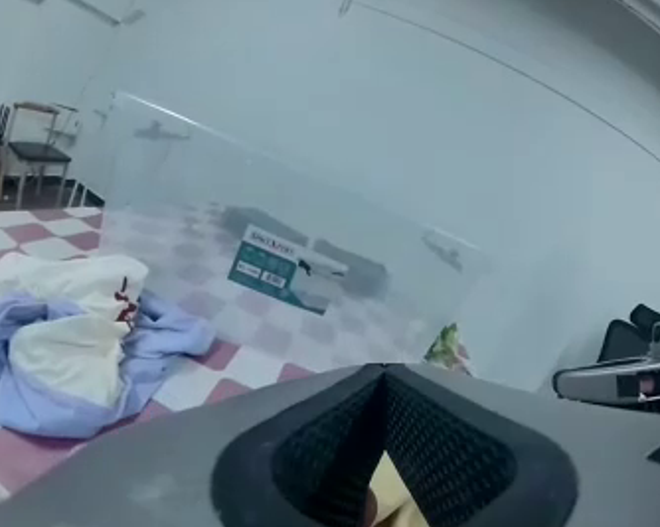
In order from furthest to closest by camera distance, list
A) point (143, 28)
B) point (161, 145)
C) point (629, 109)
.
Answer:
point (143, 28), point (629, 109), point (161, 145)

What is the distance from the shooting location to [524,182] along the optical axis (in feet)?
5.056

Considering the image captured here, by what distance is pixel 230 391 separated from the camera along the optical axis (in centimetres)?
38.3

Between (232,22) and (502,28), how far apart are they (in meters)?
1.862

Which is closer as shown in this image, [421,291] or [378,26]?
[421,291]

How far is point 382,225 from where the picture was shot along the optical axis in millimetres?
393

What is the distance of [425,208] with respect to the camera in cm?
171.0

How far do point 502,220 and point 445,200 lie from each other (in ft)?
1.274

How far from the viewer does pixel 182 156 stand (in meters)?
0.352

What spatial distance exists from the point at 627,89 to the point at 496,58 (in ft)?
3.360

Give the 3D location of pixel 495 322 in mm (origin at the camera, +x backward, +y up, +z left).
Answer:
(-1790, -421, -1071)

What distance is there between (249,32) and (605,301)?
313.8cm

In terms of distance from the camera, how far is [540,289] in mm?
1673

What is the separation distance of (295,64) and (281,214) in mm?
1765

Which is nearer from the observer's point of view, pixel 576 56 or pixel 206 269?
pixel 206 269

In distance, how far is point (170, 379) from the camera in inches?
13.78

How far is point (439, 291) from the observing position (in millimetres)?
447

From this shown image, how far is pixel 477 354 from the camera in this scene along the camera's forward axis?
1.868m

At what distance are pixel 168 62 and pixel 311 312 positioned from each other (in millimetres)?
2393

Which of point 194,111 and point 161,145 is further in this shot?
point 194,111

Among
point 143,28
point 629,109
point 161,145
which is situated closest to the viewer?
point 161,145

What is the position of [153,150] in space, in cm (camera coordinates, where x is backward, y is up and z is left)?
(-34.8, 13.7, 23.3)

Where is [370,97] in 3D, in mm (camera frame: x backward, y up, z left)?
(-1623, 1006, -226)
